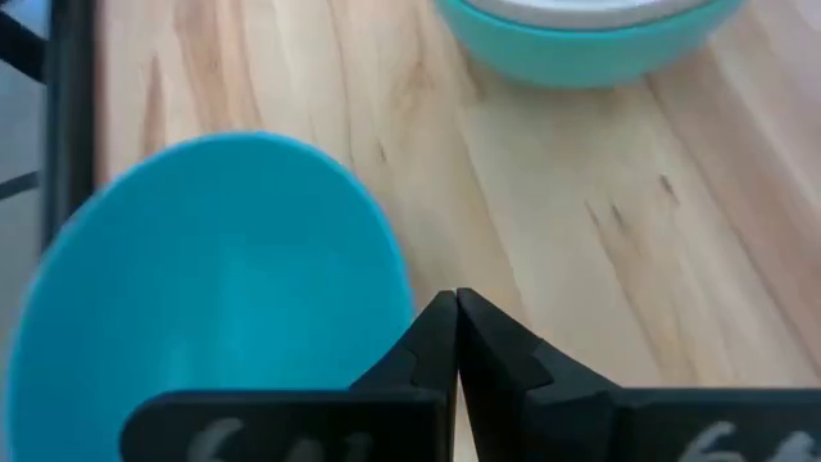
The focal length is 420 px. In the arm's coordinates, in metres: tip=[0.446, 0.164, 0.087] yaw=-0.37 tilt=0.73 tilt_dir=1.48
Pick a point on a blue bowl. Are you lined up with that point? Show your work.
Blue bowl: pixel (221, 282)
Spot straight below the gripper: (485, 341)
Offset right in the image ≈ -0.115 m
Offset up in the image ≈ 0.025 m
Image right, in the arm's axes = (cos(yaw), sin(yaw)) = (cos(-0.37), sin(-0.37)) = (0.932, -0.362)
Image up, in the arm's axes = (-sin(yaw), cos(yaw)) = (0.362, 0.932)
Move = offset right × image right + offset up × image up = -0.115 × (0.932, -0.362) + 0.025 × (0.362, 0.932) = (-0.098, 0.065) m
New position = tip + move = (0.446, 0.164) + (-0.098, 0.065) = (0.348, 0.229) m
Distance to move = √((-0.098)² + 0.065²) = 0.118 m
Lined up (within 0.02 m)? 0.118 ≥ 0.02, so no
